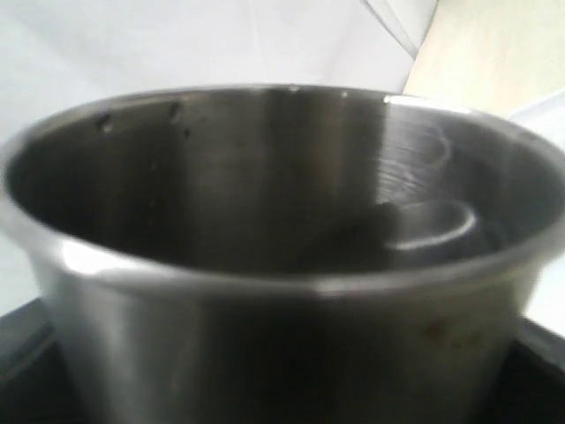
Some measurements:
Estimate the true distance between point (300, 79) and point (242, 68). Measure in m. 0.092
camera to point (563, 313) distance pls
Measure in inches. 10.5
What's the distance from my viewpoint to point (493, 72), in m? 0.524
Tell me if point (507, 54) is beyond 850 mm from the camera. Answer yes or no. No
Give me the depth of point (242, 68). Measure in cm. 53.7
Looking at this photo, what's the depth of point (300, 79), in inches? 23.3
